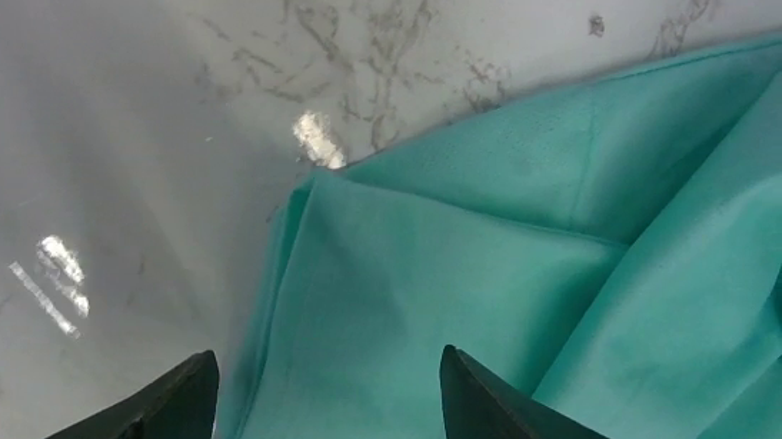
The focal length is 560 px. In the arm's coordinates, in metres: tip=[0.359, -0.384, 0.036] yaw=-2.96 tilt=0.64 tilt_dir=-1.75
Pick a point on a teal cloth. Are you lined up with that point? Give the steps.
Teal cloth: at (583, 235)
Where the gripper would land if lowered vertically: (313, 344)
Error right in the picture ≈ 0.084 m
Error up in the picture ≈ 0.029 m
Picture right, in the arm's axes = (cos(yaw), sin(yaw)) = (cos(-2.96), sin(-2.96)) = (-0.984, -0.181)
Picture up, in the arm's axes = (-sin(yaw), cos(yaw)) = (0.181, -0.984)
Move = error right × picture right + error up × picture up = 0.084 × (-0.984, -0.181) + 0.029 × (0.181, -0.984) = (-0.077, -0.044) m
New position = tip + move = (0.359, -0.384) + (-0.077, -0.044) = (0.282, -0.428) m
Distance to move = √((-0.077)² + (-0.044)²) = 0.089 m
Lined up (within 0.02 m)? 0.089 ≥ 0.02, so no
